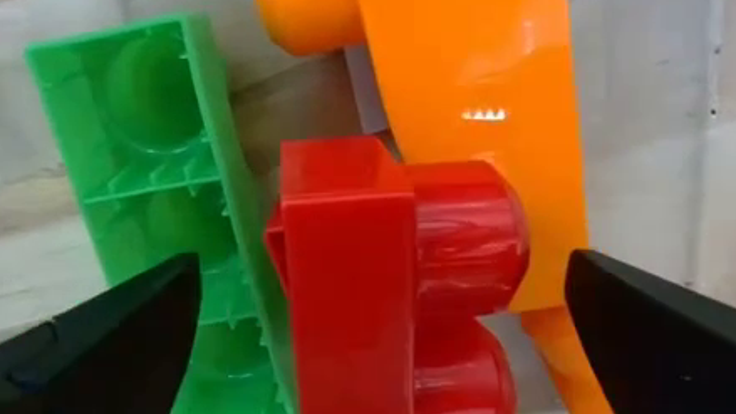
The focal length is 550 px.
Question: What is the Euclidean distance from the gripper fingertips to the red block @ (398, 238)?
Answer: 3.4cm

